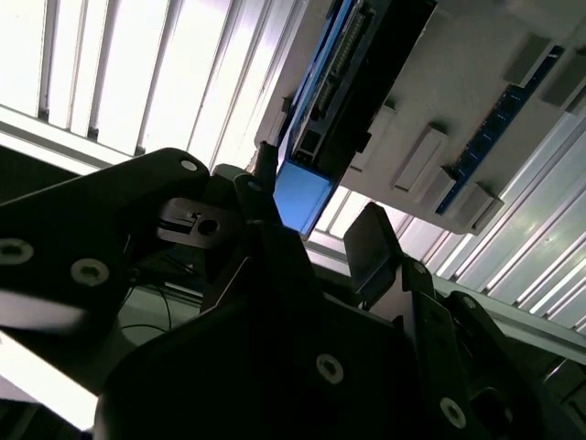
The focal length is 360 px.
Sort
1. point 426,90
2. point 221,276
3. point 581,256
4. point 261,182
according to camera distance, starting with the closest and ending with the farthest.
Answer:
point 221,276 → point 261,182 → point 426,90 → point 581,256

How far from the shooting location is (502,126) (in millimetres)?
254

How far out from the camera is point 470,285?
1.191 ft

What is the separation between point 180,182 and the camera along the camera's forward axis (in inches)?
3.87

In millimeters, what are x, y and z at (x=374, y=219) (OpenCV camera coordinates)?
(33, 1, 145)

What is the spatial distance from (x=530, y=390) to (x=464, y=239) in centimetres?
26.9

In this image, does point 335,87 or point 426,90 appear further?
point 426,90

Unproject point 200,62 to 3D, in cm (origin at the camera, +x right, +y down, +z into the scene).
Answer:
(-6.8, -11.4, 26.6)

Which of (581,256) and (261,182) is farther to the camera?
(581,256)

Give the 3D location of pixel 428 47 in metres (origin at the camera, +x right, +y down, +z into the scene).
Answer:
(0.094, -0.117, 0.247)

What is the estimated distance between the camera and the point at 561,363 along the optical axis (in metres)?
1.36

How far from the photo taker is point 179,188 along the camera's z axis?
0.10 m

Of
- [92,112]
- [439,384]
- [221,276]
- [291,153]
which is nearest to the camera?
[439,384]

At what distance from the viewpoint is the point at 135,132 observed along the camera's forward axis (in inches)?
11.62

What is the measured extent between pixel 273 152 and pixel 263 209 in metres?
0.04

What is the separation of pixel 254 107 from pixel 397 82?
0.11 m

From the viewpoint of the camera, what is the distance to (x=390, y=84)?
0.12 metres

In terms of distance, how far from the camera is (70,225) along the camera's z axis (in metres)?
0.07

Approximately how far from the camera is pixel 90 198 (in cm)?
7.8

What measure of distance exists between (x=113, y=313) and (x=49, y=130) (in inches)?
11.78

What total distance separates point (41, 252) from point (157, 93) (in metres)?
0.25

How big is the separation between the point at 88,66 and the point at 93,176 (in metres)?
0.24

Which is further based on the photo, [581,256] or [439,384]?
[581,256]
